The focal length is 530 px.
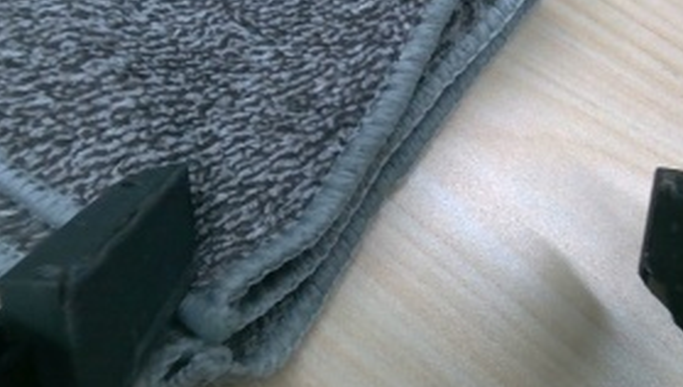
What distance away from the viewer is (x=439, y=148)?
0.389ft

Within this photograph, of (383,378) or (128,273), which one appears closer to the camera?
(128,273)

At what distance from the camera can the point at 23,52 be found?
99 mm

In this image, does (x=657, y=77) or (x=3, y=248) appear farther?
(x=657, y=77)

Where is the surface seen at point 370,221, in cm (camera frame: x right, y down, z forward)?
(0.6, 0.6, 11.1)

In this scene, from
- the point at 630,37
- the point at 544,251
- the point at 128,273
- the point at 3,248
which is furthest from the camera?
the point at 630,37

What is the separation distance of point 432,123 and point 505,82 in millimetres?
26

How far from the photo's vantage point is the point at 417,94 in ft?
0.34

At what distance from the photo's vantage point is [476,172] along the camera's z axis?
117mm

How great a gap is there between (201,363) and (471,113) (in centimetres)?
7.9

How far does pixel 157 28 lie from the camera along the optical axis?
10.1cm

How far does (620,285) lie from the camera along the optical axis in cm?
10.8

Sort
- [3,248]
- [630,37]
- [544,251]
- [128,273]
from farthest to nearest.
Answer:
[630,37] → [544,251] → [3,248] → [128,273]

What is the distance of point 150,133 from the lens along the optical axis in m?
0.10

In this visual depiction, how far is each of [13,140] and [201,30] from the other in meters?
0.04

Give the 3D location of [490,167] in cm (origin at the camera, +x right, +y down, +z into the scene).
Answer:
(3.3, -0.6, 11.7)

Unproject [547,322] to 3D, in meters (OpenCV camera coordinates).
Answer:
(0.041, 0.025, 0.105)

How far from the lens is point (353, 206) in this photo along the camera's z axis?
0.332ft

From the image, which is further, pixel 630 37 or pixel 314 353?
pixel 630 37

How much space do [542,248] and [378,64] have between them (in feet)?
0.17

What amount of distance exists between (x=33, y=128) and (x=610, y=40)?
0.13 meters

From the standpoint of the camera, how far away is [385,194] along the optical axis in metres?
0.11

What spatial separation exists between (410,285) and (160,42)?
0.07 m
